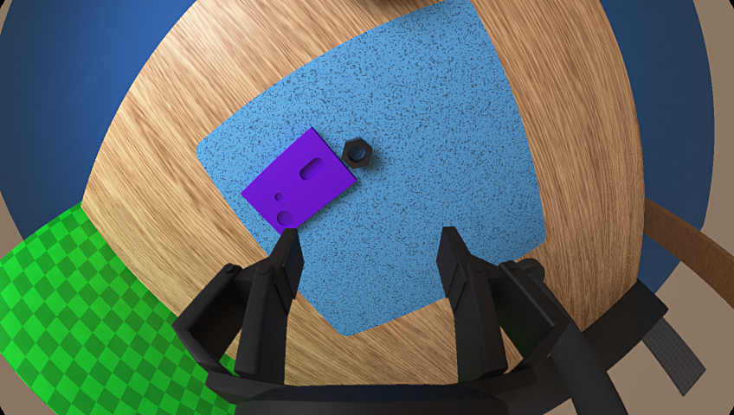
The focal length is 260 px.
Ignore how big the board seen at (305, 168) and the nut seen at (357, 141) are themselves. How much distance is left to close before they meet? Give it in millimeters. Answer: 4 mm.
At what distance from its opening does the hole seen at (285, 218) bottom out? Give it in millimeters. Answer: 3 mm.
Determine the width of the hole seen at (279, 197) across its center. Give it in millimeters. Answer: 11 mm.
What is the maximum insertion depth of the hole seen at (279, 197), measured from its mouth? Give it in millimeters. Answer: 3 mm.
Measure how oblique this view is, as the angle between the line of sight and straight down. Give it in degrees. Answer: 24°.
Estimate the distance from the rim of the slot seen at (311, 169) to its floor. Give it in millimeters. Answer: 6 mm.
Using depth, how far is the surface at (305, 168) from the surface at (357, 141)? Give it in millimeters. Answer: 73 mm.
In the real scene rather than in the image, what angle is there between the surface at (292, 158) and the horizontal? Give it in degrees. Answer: 0°.
